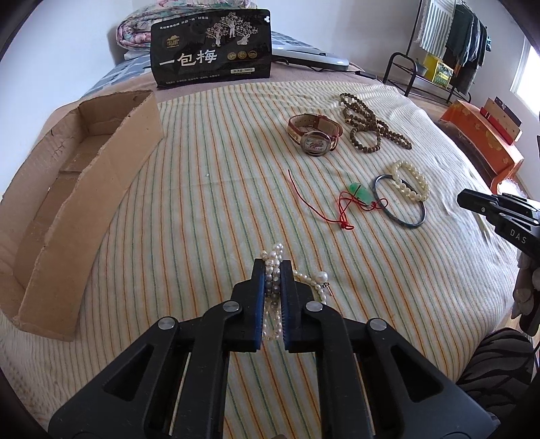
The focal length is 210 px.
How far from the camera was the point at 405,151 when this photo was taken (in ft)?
0.80

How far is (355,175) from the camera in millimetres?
201

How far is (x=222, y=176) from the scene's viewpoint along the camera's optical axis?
0.607 feet

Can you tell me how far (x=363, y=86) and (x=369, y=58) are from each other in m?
1.84

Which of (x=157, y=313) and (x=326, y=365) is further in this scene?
(x=157, y=313)

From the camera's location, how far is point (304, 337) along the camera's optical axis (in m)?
0.07

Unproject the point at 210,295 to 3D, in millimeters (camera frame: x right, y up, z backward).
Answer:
(-41, -55, -127)

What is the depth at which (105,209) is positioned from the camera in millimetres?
135

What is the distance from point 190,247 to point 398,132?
33.0 cm

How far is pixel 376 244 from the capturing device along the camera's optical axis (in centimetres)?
15.7

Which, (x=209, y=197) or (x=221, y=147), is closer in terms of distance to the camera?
(x=209, y=197)

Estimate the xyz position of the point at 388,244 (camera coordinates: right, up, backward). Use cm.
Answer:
(10.1, -2.7, -15.8)

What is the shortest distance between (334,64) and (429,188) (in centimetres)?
39.2

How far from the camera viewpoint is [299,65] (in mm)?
429

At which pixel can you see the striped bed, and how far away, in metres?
(203,203), 0.167 metres

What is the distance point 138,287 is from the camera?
0.404 feet

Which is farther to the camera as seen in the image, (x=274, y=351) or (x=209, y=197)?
(x=209, y=197)

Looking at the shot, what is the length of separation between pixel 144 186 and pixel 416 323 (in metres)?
0.27

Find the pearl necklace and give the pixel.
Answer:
(272, 290)
